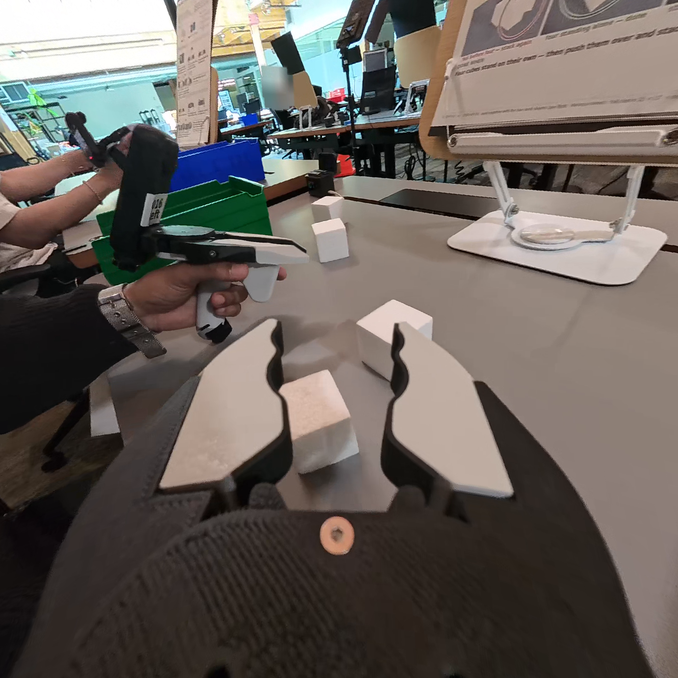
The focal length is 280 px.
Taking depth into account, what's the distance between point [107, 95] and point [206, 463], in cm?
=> ~704.7 centimetres
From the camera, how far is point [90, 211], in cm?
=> The camera is 81.9 centimetres from point [90, 211].
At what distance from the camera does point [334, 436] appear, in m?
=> Around 0.192 metres.
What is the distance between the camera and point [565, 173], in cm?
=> Approximately 259.4 centimetres.
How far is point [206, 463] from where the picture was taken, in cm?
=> Around 6.6 centimetres.
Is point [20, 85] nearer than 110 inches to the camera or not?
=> no
